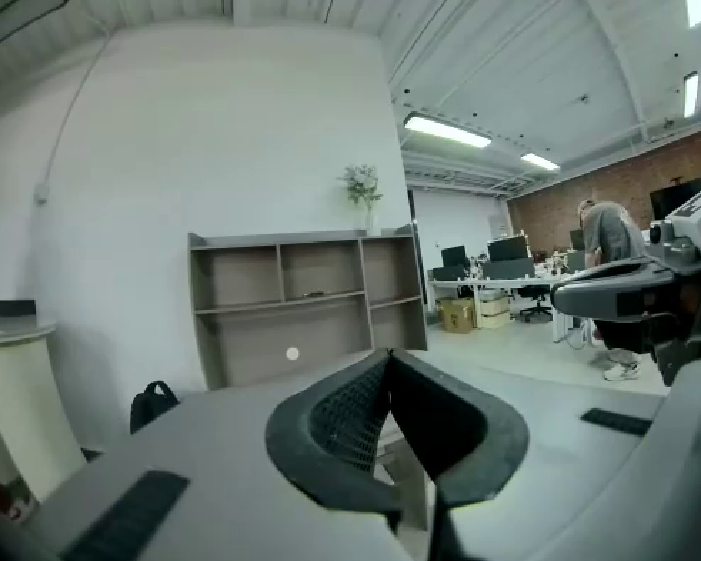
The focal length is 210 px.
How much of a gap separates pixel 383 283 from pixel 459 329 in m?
3.101

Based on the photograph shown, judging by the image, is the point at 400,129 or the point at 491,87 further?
the point at 400,129

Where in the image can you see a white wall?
(216, 126)

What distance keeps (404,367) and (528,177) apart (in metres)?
6.389

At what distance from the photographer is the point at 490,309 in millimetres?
3106

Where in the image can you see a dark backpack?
(153,404)

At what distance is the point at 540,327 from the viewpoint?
8.229 ft

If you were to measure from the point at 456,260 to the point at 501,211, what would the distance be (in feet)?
9.450

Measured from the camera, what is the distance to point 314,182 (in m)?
0.954

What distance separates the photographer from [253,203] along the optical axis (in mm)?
882

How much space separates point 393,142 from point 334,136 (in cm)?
35.4

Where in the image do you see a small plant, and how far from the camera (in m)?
[363, 186], 0.841 m

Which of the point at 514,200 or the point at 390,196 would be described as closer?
the point at 390,196

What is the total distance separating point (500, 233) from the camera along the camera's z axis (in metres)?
4.702

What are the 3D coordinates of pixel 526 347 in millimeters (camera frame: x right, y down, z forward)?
(2107, 920, 2130)

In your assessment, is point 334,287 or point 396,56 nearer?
point 334,287

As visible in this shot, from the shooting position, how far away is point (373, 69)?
1.035 m

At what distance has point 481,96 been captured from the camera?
1.703m

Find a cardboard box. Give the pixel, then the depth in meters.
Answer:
(459, 316), 3.467 meters

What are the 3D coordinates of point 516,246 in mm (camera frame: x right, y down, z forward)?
(2259, -413, 2406)

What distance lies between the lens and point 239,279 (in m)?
0.868
